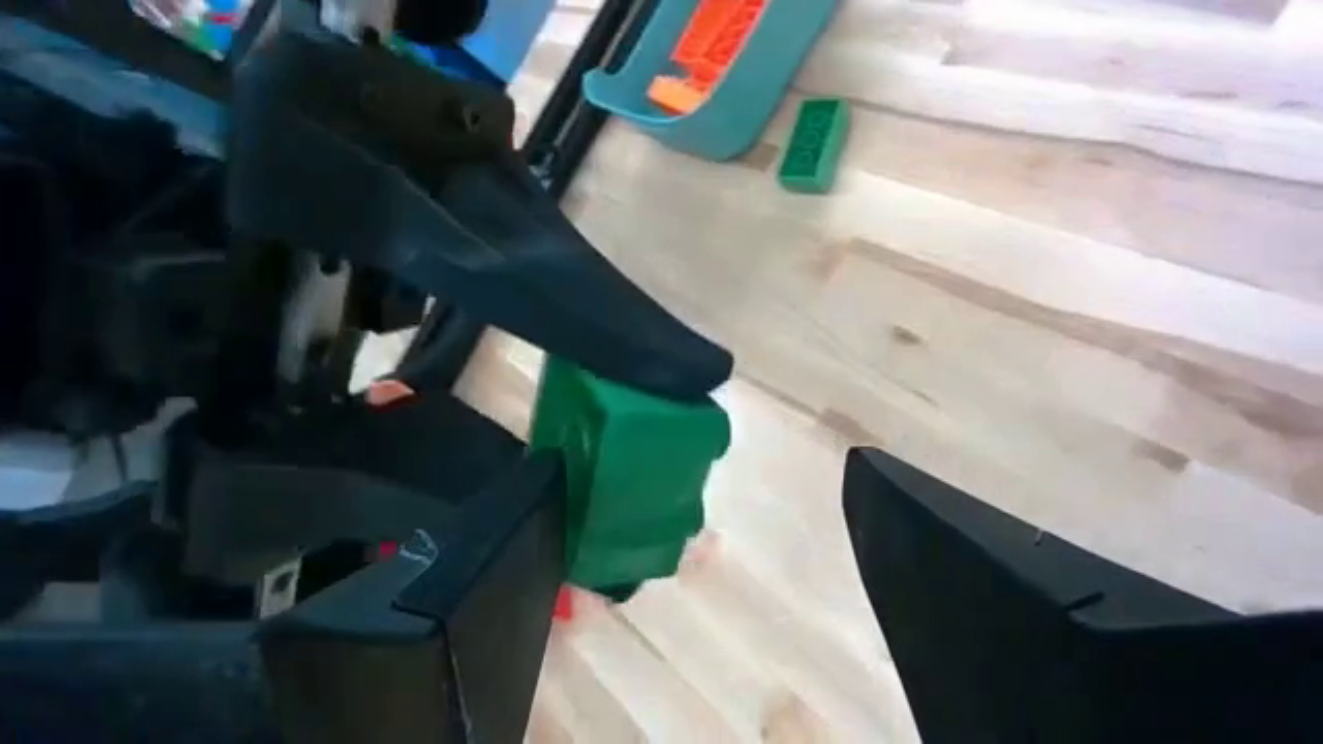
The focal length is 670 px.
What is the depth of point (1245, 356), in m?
0.316
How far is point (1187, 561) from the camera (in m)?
0.307
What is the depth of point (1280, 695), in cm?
4.2
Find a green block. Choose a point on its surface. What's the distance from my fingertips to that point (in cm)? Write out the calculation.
Where the fingertips would meet: at (723, 481), depth ≈ 10.9 cm
Green block: at (641, 443), depth ≈ 9.9 cm
Forward = object depth - fingertip depth = 9.9 - 10.9 = -1.0 cm
Right of the fingertips ≈ -1.3 cm
Down from the fingertips ≈ -0.7 cm
Total distance = √(forward² + right² + down²) = √((-1.0)² + (-1.3)² + (-0.7)²) = 1.8 cm
